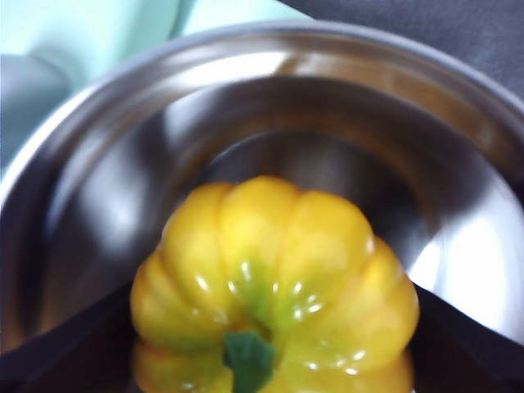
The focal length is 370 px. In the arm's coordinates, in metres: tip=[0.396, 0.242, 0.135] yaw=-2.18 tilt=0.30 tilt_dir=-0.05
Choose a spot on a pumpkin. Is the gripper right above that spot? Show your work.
Pumpkin: at (274, 278)
Going straight down, the gripper lands at: (271, 284)
Gap right in the picture ≈ 0.007 m
Gap up in the picture ≈ 0.016 m
Picture right, in the arm's axes = (cos(yaw), sin(yaw)) = (cos(-2.18), sin(-2.18)) = (-0.572, -0.820)
Picture up, in the arm's axes = (-sin(yaw), cos(yaw)) = (0.820, -0.572)
Move = gap right · picture right + gap up · picture up = 0.007 · (-0.572, -0.820) + 0.016 · (0.820, -0.572) = (0.009, -0.015) m
Target = tip + move = (0.396, 0.242) + (0.009, -0.015) = (0.405, 0.227) m
Distance to move = √(0.009² + (-0.015)²) = 0.017 m
Lined up (within 0.02 m)? 0.017 < 0.02, so yes
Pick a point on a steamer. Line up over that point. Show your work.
Steamer: at (270, 99)
Going straight down, the gripper lands at: (271, 284)
Gap right in the picture ≈ -0.003 m
Gap up in the picture ≈ 0.062 m
Picture right, in the arm's axes = (cos(yaw), sin(yaw)) = (cos(-2.18), sin(-2.18)) = (-0.572, -0.820)
Picture up, in the arm's axes = (-sin(yaw), cos(yaw)) = (0.820, -0.572)
Move = gap right · picture right + gap up · picture up = -0.003 · (-0.572, -0.820) + 0.062 · (0.820, -0.572) = (0.053, -0.033) m
Target = tip + move = (0.396, 0.242) + (0.053, -0.033) = (0.449, 0.209) m
Distance to move = √(0.053² + (-0.033)²) = 0.062 m
Lined up to begin with (within 0.02 m)? 0.062 ≥ 0.02, so no
